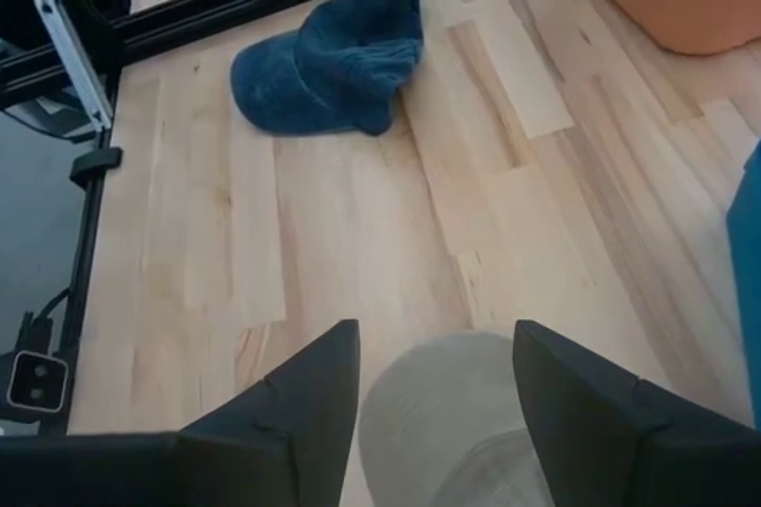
State whether the stitched brim at (278,105) appears left or right of the gripper.
left

For the blue hat, give the up-or-down offset from the gripper's boresight in the wrist image.
up: 2.5 inches

The blue hat: how far in front of the fingers, along the direction the hand points?
14.4 inches

Estimate the left/right move needed to align the gripper with the blue hat.
left: 3.4 inches

Up-down offset from the TCP line to the stitched brim at (278,105), per the wrist camera?
up: 1.5 inches

